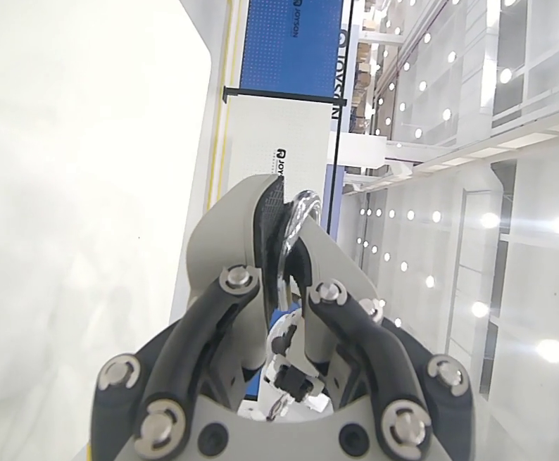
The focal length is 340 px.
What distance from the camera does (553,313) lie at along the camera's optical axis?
570.7cm

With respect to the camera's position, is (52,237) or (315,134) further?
(315,134)

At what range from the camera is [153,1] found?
0.370m

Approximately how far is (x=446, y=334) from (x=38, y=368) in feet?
27.849

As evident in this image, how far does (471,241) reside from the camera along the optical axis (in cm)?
725.0

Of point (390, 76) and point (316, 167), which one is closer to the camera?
point (316, 167)

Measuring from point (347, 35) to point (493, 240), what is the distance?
5.794 meters

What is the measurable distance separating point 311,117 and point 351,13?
109.5cm

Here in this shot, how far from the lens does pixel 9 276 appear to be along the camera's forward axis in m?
0.259

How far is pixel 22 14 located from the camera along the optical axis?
0.215 metres

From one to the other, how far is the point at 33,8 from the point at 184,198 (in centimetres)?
41.0

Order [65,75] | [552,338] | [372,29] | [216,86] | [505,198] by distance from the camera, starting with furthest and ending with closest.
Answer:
[372,29], [505,198], [552,338], [216,86], [65,75]

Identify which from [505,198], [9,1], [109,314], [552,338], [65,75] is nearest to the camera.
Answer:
[9,1]

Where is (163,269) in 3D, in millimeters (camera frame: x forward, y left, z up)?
(588, 199, -67)

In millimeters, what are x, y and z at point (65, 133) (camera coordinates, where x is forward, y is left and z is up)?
(285, 185, 84)

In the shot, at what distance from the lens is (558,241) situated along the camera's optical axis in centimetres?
573.2

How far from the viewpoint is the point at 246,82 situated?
3.172 m

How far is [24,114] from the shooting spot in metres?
0.239

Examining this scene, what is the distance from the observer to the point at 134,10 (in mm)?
341

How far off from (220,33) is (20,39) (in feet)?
10.030

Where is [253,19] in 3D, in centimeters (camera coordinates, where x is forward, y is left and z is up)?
(310.5, 25.9, 204.1)

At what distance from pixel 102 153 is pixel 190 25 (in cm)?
27.4
